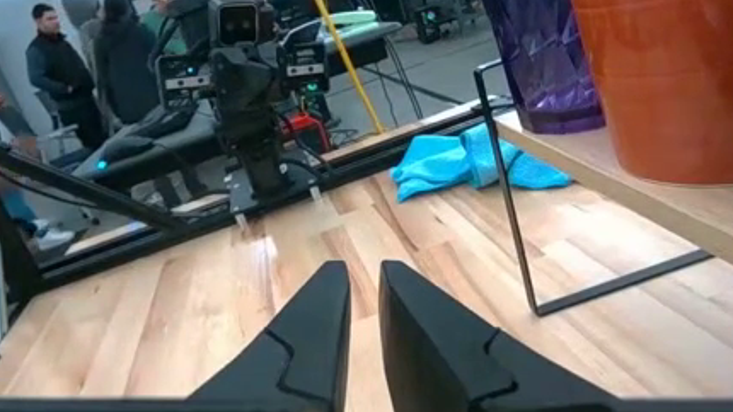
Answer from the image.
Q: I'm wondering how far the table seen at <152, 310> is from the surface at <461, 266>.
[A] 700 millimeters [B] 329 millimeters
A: [B]
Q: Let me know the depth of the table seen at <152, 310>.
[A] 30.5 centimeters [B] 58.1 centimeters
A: [B]
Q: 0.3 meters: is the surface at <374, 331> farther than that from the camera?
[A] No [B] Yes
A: [B]
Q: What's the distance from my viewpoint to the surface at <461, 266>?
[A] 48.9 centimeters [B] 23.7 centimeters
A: [A]
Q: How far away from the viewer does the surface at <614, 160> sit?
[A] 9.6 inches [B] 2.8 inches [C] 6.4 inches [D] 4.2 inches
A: [A]
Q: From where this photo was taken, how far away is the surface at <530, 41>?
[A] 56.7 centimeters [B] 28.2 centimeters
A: [B]
